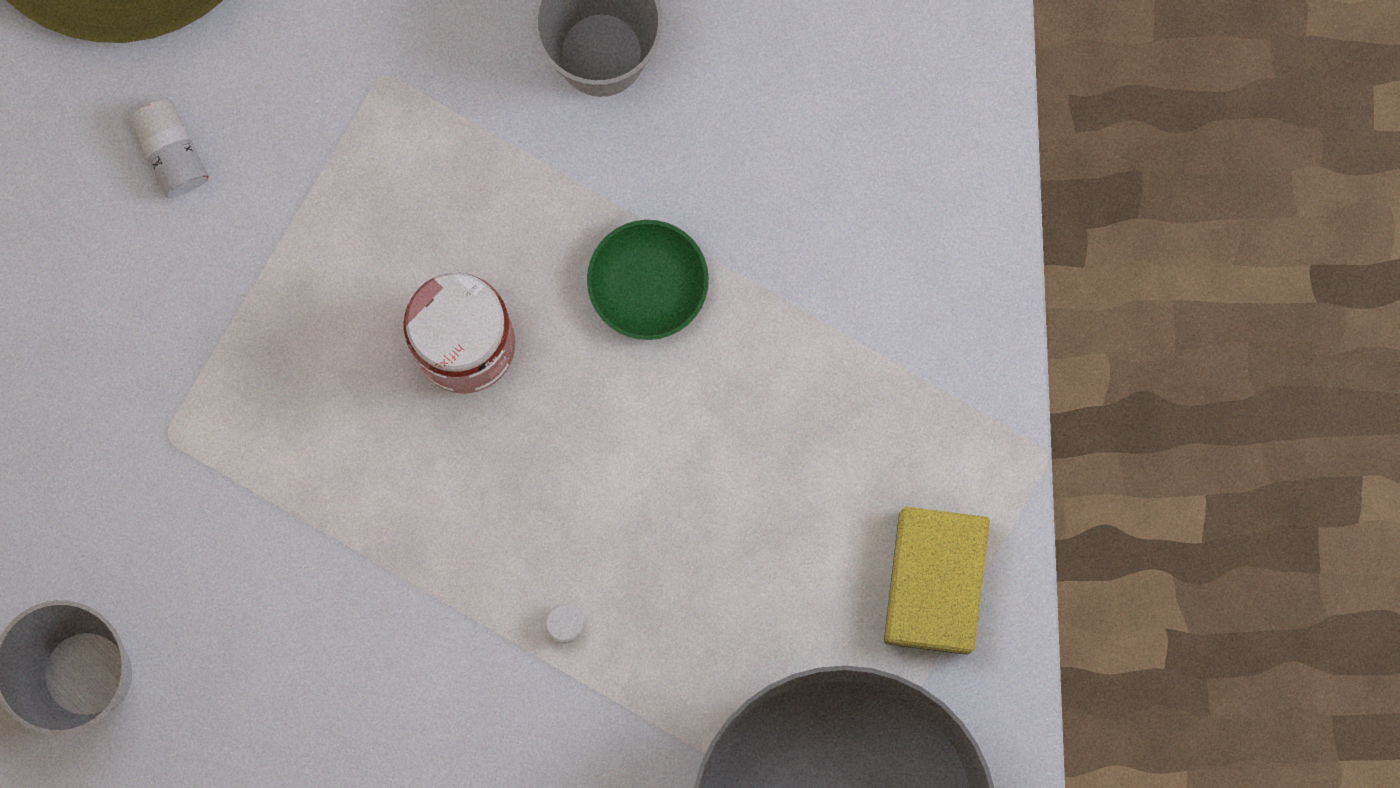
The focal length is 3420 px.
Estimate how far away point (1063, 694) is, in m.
2.982
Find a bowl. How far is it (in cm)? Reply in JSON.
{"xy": [647, 279], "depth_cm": 237.4}
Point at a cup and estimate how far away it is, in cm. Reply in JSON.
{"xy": [62, 667], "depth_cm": 233.9}
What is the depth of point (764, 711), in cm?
233.7
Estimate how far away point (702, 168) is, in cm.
238.9
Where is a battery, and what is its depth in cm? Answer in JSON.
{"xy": [168, 148], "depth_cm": 235.5}
